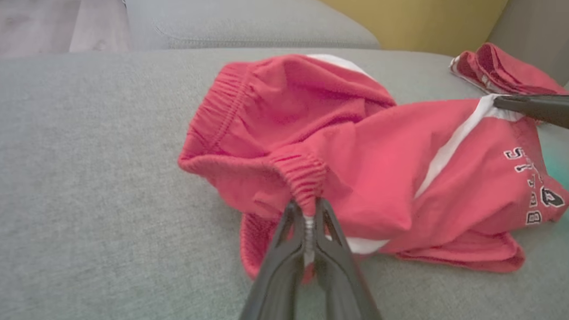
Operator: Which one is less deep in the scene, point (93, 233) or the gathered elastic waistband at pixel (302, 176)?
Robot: The gathered elastic waistband at pixel (302, 176).
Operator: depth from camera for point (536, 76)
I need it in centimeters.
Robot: 34.4 centimeters.
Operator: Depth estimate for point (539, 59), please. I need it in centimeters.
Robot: 67.1 centimeters.
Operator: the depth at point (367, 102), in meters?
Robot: 0.197 meters.
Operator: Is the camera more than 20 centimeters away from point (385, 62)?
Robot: Yes.
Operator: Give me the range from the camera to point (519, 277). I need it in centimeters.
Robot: 15.1 centimeters.
